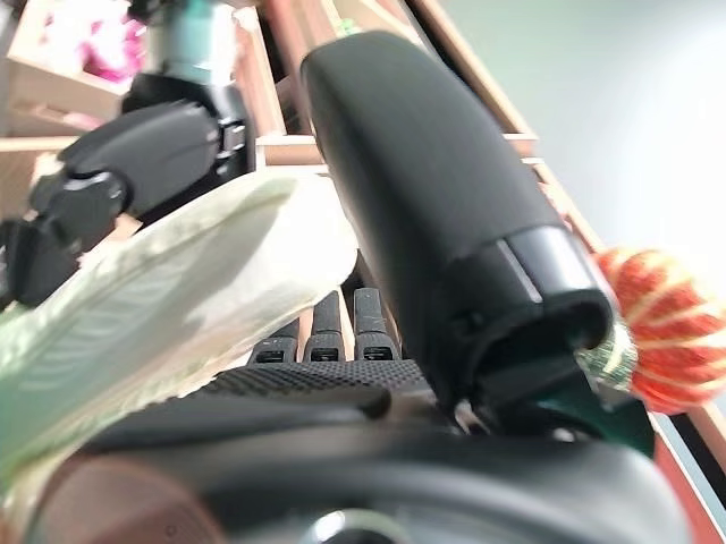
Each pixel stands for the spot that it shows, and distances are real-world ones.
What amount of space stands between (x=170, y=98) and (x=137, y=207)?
0.248ft

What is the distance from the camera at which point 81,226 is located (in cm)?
13.8

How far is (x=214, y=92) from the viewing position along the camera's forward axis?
0.195 meters

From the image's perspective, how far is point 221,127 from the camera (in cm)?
19.1

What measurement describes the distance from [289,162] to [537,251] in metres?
0.566

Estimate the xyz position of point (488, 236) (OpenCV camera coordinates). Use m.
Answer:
(0.021, -0.005, 0.057)

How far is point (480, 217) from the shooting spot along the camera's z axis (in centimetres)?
5.8

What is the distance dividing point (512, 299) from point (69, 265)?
163 millimetres

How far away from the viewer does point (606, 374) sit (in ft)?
1.212

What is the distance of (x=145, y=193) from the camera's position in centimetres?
15.8

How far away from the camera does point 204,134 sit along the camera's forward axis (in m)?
0.180

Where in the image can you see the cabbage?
(170, 305)

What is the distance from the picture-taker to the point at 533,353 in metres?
0.061

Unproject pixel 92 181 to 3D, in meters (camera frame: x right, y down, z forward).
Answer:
(-0.106, -0.033, 0.136)
